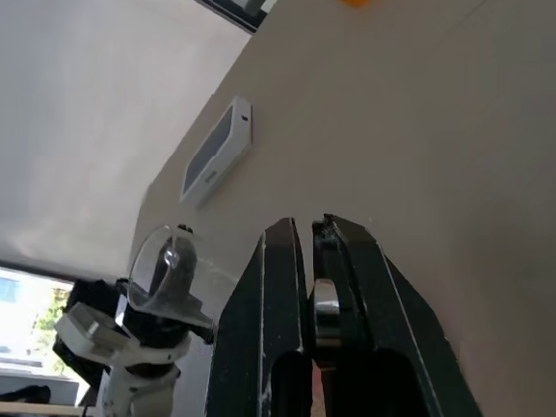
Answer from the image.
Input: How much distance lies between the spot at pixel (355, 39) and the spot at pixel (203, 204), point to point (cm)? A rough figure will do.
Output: 34 centimetres
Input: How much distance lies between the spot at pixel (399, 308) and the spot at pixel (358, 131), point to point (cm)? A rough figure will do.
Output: 28 centimetres
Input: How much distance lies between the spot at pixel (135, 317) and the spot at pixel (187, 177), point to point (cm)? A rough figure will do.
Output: 33 centimetres
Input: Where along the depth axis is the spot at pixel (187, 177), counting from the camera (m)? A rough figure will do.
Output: 0.63 metres
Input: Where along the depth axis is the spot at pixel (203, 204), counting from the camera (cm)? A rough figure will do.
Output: 61 centimetres
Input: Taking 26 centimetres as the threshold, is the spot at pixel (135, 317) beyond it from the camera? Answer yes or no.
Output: Yes
